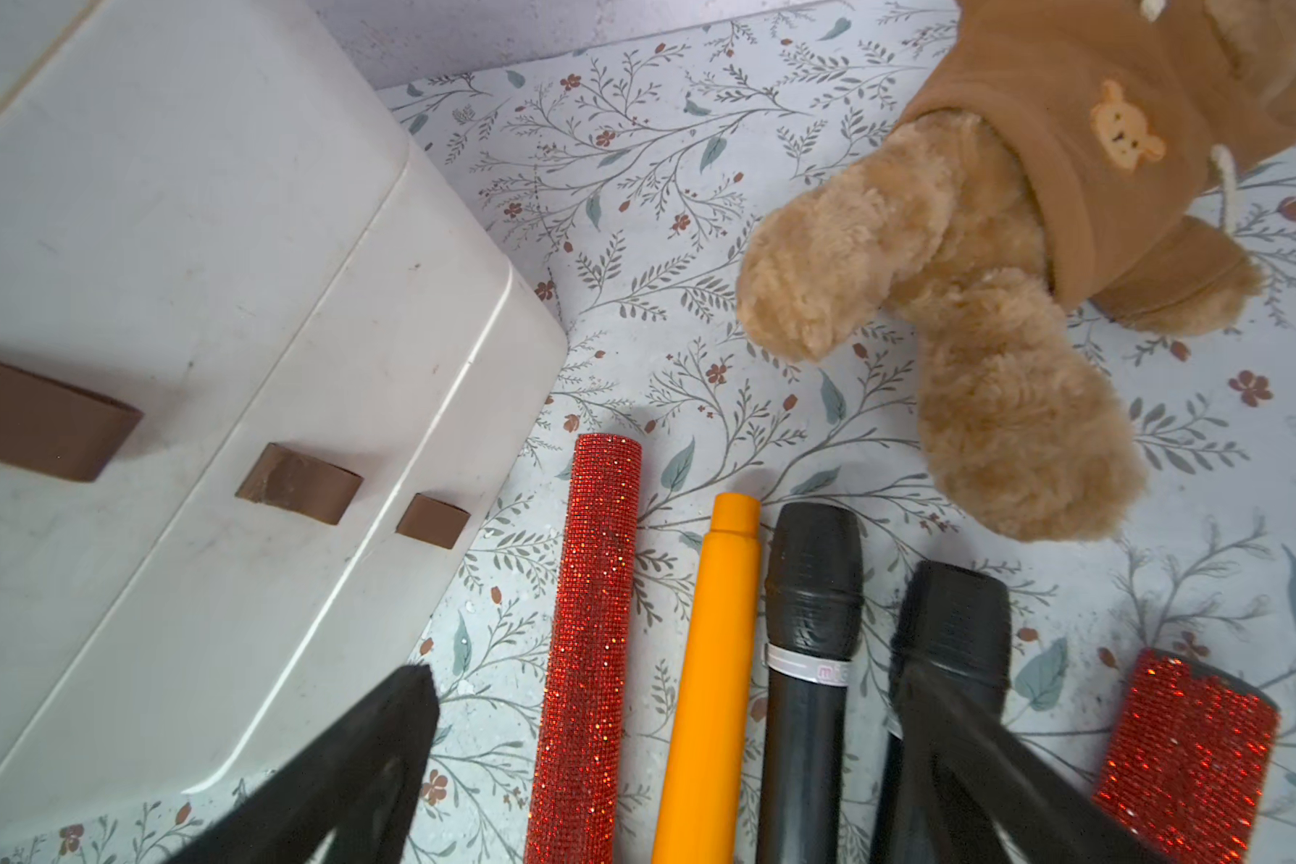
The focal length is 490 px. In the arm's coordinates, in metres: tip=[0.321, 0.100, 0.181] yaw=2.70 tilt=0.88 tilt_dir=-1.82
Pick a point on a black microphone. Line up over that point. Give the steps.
Black microphone: pixel (815, 600)
Spot straight below the gripper: (739, 663)
Gap right in the picture ≈ 0.036 m
Gap up in the picture ≈ 0.025 m
Picture right, in the arm's axes = (cos(yaw), sin(yaw)) = (cos(2.70), sin(2.70)) = (-0.904, 0.427)
Picture up, in the arm's axes = (-sin(yaw), cos(yaw)) = (-0.427, -0.904)
Move = gap right × picture right + gap up × picture up = 0.036 × (-0.904, 0.427) + 0.025 × (-0.427, -0.904) = (-0.043, -0.007) m
Goal = tip + move = (0.321, 0.100) + (-0.043, -0.007) = (0.278, 0.093) m
Distance to move = √((-0.043)² + (-0.007)²) = 0.044 m
Lined up before moving (within 0.02 m)? 0.044 ≥ 0.02, so no
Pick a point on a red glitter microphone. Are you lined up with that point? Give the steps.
Red glitter microphone: pixel (583, 699)
Spot straight below the gripper: (739, 663)
Gap right in the picture ≈ -0.072 m
Gap up in the picture ≈ -0.015 m
Picture right, in the arm's axes = (cos(yaw), sin(yaw)) = (cos(2.70), sin(2.70)) = (-0.904, 0.427)
Picture up, in the arm's axes = (-sin(yaw), cos(yaw)) = (-0.427, -0.904)
Move = gap right × picture right + gap up × picture up = -0.072 × (-0.904, 0.427) + (-0.015) × (-0.427, -0.904) = (0.071, -0.017) m
Goal = tip + move = (0.321, 0.100) + (0.071, -0.017) = (0.392, 0.083) m
Distance to move = √(0.071² + (-0.017)²) = 0.073 m
Lined up (within 0.02 m)? 0.073 ≥ 0.02, so no
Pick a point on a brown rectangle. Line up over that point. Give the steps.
Brown rectangle: pixel (293, 481)
Spot straight below the gripper: (739, 663)
Gap right in the picture ≈ -0.157 m
Gap up in the picture ≈ 0.060 m
Picture right, in the arm's axes = (cos(yaw), sin(yaw)) = (cos(2.70), sin(2.70)) = (-0.904, 0.427)
Picture up, in the arm's axes = (-sin(yaw), cos(yaw)) = (-0.427, -0.904)
Move = gap right × picture right + gap up × picture up = -0.157 × (-0.904, 0.427) + 0.060 × (-0.427, -0.904) = (0.116, -0.121) m
Goal = tip + move = (0.321, 0.100) + (0.116, -0.121) = (0.437, -0.021) m
Distance to move = √(0.116² + (-0.121)²) = 0.168 m
Lined up before moving (within 0.02 m)? 0.168 ≥ 0.02, so no
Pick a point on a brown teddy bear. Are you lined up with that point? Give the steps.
Brown teddy bear: pixel (1013, 207)
Spot straight below the gripper: (739, 663)
Gap right in the picture ≈ 0.135 m
Gap up in the picture ≈ 0.176 m
Picture right, in the arm's axes = (cos(yaw), sin(yaw)) = (cos(2.70), sin(2.70)) = (-0.904, 0.427)
Picture up, in the arm's axes = (-sin(yaw), cos(yaw)) = (-0.427, -0.904)
Move = gap right × picture right + gap up × picture up = 0.135 × (-0.904, 0.427) + 0.176 × (-0.427, -0.904) = (-0.197, -0.101) m
Goal = tip + move = (0.321, 0.100) + (-0.197, -0.101) = (0.124, -0.001) m
Distance to move = √((-0.197)² + (-0.101)²) = 0.221 m
Lined up (within 0.02 m)? 0.221 ≥ 0.02, so no
